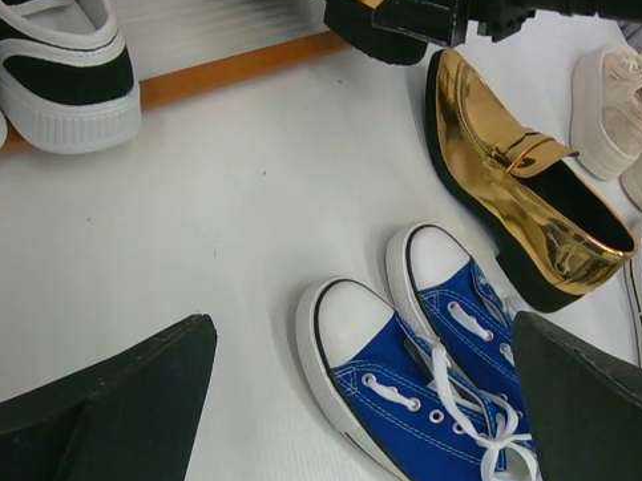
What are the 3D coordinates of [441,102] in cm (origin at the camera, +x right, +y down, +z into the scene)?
(12.1, -13.7, 51.6)

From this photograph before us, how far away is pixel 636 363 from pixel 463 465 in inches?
12.22

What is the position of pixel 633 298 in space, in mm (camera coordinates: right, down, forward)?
(353, 65, 558)

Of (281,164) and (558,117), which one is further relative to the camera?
(558,117)

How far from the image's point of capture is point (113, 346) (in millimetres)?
330

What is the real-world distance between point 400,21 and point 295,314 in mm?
228

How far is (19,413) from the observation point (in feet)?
0.269

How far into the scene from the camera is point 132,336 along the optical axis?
33.6 centimetres

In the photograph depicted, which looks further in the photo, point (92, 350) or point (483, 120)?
point (483, 120)

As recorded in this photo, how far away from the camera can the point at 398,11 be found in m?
0.377

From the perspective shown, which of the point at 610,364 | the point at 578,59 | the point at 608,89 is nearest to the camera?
the point at 610,364

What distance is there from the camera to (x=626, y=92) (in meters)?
0.606

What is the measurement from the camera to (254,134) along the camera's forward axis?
443 mm

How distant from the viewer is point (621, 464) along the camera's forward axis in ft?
0.266

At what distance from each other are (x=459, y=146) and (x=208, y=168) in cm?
24.2

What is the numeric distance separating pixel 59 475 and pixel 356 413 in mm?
277

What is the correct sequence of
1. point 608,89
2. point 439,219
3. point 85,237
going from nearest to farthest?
point 85,237 → point 439,219 → point 608,89

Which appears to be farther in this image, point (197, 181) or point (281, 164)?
point (281, 164)

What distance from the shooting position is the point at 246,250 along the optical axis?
1.295 feet

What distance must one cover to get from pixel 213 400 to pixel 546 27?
2.301ft

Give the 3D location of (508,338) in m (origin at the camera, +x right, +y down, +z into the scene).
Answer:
(0.142, 0.074, 0.381)

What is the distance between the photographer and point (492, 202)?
480mm

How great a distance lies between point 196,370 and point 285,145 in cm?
33.4
